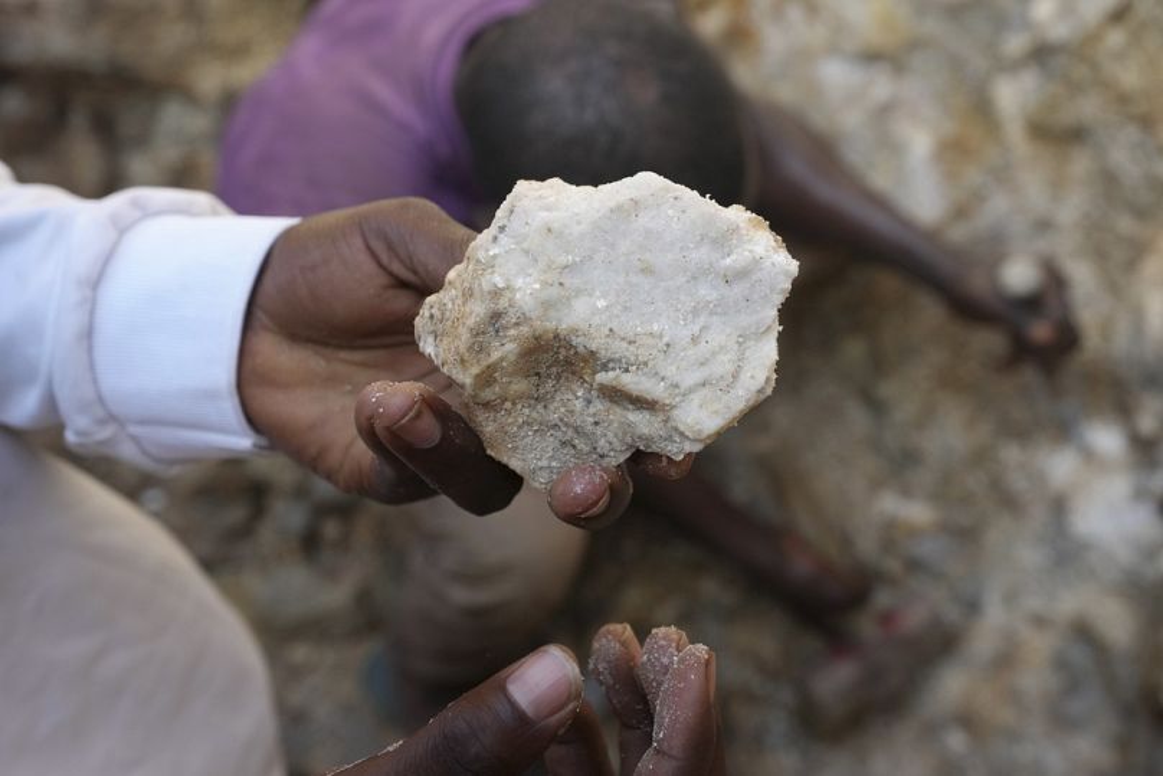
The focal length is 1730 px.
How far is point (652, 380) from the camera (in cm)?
51.2
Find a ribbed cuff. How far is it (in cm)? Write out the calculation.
Pixel: (179, 333)
Opposite edges: (161, 462), (193, 218)
Apparent size = sqrt((193 - 161)**2 + (462 - 218)**2) = 246 px
Real size ~ 8.2 cm
Distance from the camera = focal length * real size / apparent size = 1730 * 8.2 / 246 = 57.7 cm
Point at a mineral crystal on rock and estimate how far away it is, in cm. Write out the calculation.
Pixel: (609, 323)
Opposite edges: (436, 363), (793, 277)
Apparent size = sqrt((793 - 436)**2 + (363 - 277)**2) = 367 px
Real size ~ 10.9 cm
Distance from the camera = focal length * real size / apparent size = 1730 * 10.9 / 367 = 51.4 cm
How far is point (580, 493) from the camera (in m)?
0.510
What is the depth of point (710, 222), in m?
0.507
